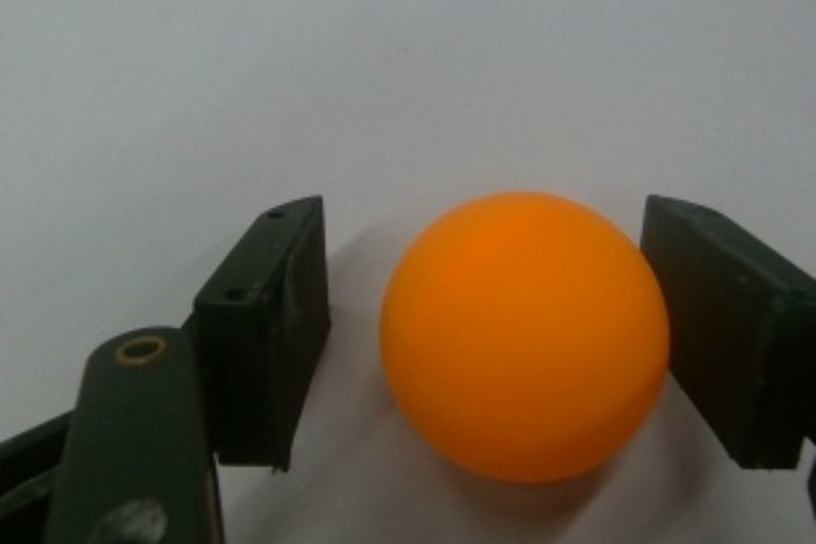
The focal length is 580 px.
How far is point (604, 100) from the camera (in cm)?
13.0
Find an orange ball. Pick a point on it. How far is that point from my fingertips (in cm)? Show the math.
Where the fingertips would meet: at (475, 245), depth ≈ 11.2 cm
Orange ball: at (524, 313), depth ≈ 7.2 cm
Forward = object depth - fingertip depth = 7.2 - 11.2 = -4.0 cm
Right of the fingertips ≈ 0.3 cm
Down from the fingertips ≈ 0.8 cm
Total distance = sqrt(forward^2 + right^2 + down^2) = sqrt((-4.0)^2 + 0.3^2 + 0.8^2) = 4.1 cm
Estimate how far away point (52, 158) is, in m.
0.13
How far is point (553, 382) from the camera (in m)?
0.07
